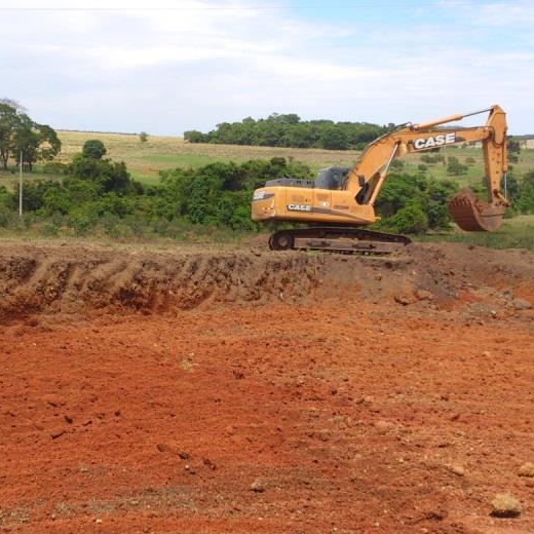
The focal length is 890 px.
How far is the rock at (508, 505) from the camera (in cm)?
727.0
